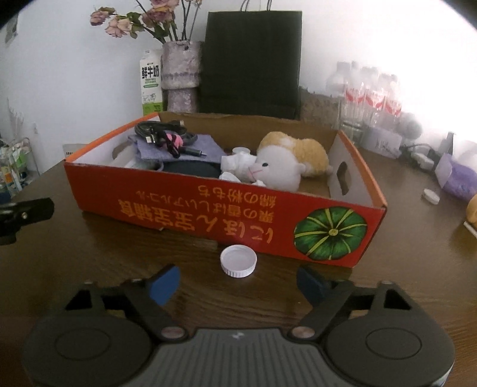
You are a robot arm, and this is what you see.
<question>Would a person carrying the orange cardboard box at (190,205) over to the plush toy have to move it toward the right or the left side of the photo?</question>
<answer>Right.</answer>
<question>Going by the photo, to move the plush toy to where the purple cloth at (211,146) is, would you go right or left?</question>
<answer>Left.</answer>
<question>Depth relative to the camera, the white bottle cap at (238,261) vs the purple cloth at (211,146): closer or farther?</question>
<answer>Closer.</answer>
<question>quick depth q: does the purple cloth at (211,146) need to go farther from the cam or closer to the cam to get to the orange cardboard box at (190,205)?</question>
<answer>Closer.</answer>
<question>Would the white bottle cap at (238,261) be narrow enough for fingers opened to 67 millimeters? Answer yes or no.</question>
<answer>Yes.</answer>
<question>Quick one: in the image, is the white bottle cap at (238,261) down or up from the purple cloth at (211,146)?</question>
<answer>Down.</answer>
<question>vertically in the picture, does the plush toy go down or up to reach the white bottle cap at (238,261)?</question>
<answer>Down.</answer>
